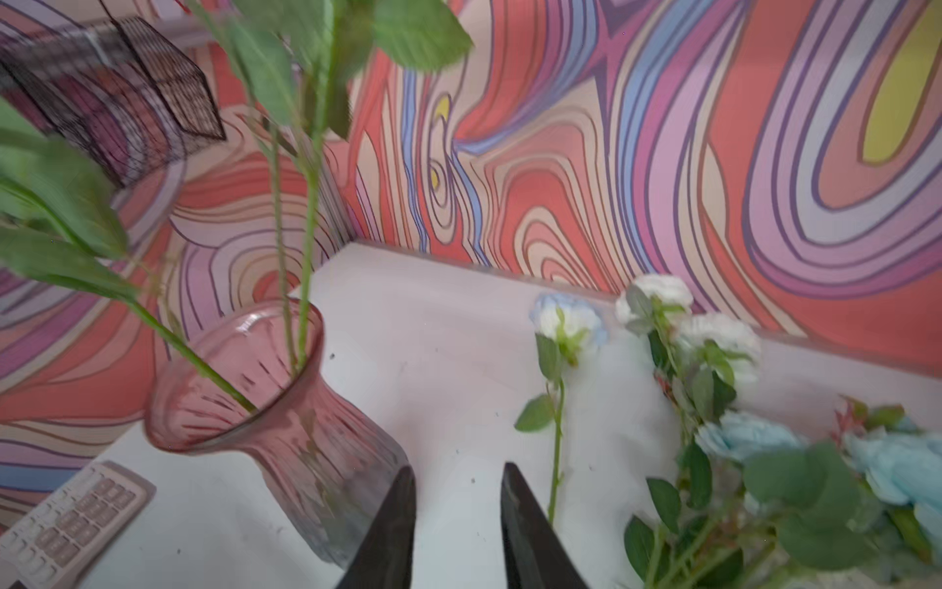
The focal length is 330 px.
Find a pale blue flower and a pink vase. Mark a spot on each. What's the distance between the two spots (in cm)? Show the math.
Pale blue flower: at (744, 434), depth ≈ 23.5 cm
Pink vase: at (325, 455), depth ≈ 22.2 cm
Offset across the image ≈ 29.5 cm
Depth offset = 23.5 - 22.2 = 1.3 cm
Total distance = sqrt(offset across the image^2 + depth offset^2) = sqrt(29.5^2 + 1.3^2) = 29.5 cm
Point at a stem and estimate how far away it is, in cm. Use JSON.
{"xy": [554, 489], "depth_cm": 30.2}
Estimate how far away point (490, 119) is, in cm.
44.9
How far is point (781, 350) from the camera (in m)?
0.37
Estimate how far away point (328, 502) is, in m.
0.23
